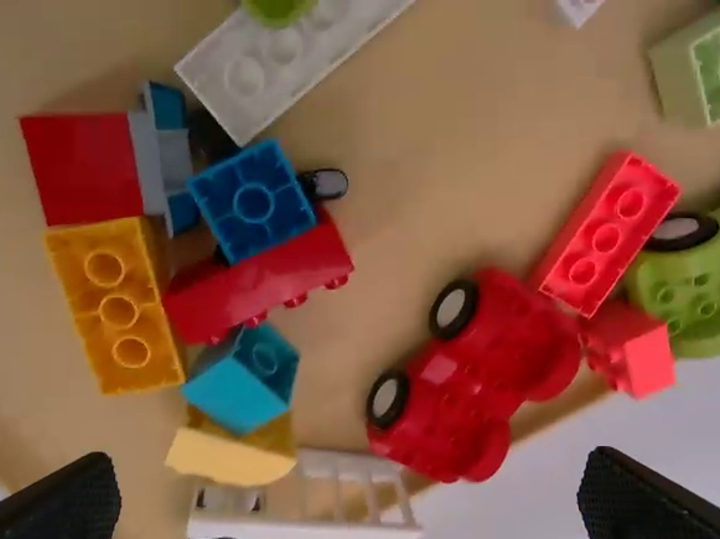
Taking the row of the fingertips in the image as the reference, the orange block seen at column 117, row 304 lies above it.
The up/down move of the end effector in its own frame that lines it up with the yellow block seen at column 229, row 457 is 6.8 cm down.
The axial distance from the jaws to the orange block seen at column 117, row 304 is 9.2 cm.
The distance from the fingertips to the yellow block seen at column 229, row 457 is 11.2 cm.
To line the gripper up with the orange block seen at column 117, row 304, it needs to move 8.7 cm left.
